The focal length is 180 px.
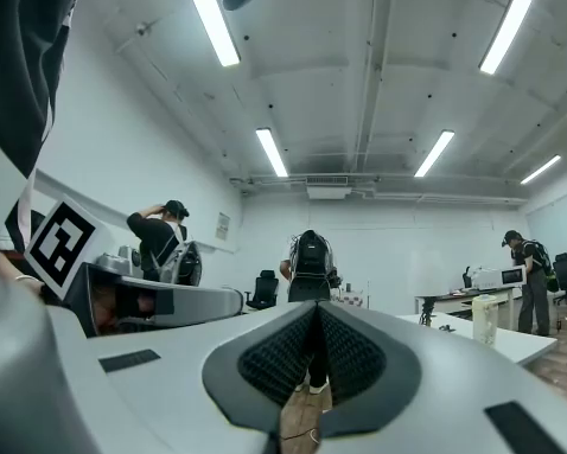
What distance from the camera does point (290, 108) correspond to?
7.801ft

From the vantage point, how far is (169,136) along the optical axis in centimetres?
235.5

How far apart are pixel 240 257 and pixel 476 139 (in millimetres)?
5894

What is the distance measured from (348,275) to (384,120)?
3.148 metres

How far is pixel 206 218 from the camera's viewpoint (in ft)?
11.048

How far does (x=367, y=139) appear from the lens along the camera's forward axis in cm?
279.2

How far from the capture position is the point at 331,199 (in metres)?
4.091

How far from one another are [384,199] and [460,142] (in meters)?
2.164

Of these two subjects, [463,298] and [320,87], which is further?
[320,87]

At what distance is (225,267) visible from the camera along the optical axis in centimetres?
398.2

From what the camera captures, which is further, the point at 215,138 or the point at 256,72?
the point at 215,138

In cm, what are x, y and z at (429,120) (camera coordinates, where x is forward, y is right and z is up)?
(212.9, 248.7, 185.0)

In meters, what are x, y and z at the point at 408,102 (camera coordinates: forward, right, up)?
(1.946, 1.873, 1.933)

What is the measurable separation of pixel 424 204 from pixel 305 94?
368.6 cm

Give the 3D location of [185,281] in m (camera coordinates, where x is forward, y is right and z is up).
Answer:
(1.352, -0.768, -0.428)

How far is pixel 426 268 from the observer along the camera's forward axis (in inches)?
124.81

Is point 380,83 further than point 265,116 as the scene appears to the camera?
No

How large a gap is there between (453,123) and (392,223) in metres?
2.480

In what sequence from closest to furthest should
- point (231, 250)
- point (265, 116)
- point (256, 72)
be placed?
point (256, 72)
point (265, 116)
point (231, 250)

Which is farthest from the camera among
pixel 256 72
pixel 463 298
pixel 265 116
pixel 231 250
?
pixel 231 250

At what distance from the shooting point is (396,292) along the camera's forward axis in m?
3.274

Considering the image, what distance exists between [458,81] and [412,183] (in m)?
2.509

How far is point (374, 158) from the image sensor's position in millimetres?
3386
